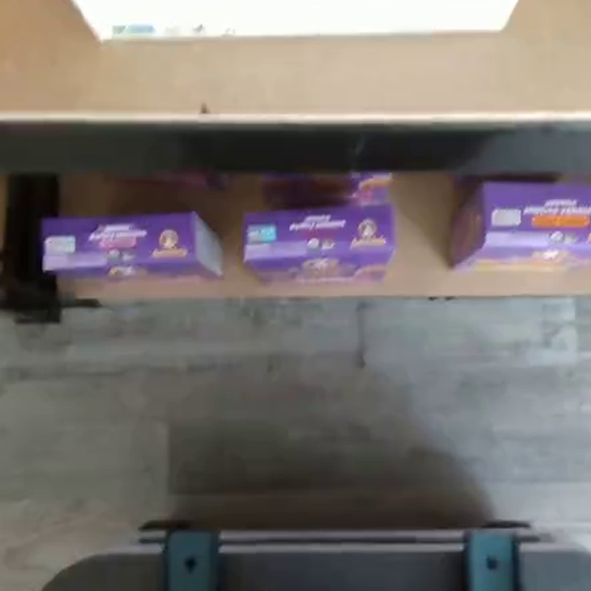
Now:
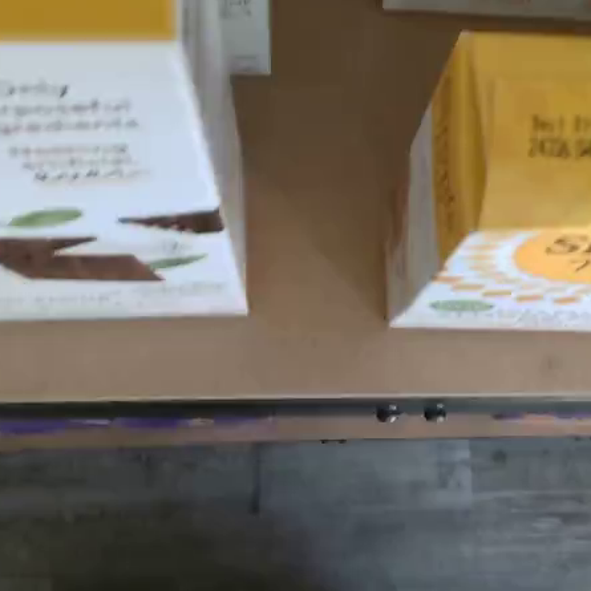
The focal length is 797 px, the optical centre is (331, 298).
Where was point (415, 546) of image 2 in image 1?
[517, 402]
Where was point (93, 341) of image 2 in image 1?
[347, 60]
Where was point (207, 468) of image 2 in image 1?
[313, 324]
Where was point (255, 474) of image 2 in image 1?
[360, 331]
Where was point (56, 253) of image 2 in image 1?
out of view
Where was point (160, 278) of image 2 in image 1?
out of view
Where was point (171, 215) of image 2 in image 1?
out of view
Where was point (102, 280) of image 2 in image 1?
out of view
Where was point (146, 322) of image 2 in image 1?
[398, 40]
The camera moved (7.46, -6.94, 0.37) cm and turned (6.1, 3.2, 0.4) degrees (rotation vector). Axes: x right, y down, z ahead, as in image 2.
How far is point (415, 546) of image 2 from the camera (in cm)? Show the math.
Match in image 1: (517, 402)
Lens distortion: small
Corrected for the turn = (517, 402) rotated by (-6.1, -3.2, -0.4) degrees = (475, 487)
Shift in x = 475 − 415 = 60 px
Pixels from centre = 475 − 331 = 144 px
Depth = (focal length × move right − pixels from centre × move ahead) / shift = (797 × 7.46 − 144 × 0.37) / 60 = (5945.62 − 53.28) / 60 = 5892.34 / 60 = 98.2 cm
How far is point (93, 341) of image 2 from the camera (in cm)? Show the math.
Match in image 1: (347, 60)
Lens distortion: small
Corrected for the turn = (347, 60) rotated by (-6.1, -3.2, -0.4) degrees = (301, 150)
Shift in x = 301 − 93 = 208 px
Pixels from centre = 301 − 331 = -30 px
Depth = (focal length × move right − pixels from centre × move ahead) / shift = (797 × 7.46 − (-30) × 0.37) / 208 = (5945.62 − (-11.1)) / 208 = 5956.72 / 208 = 28.6 cm
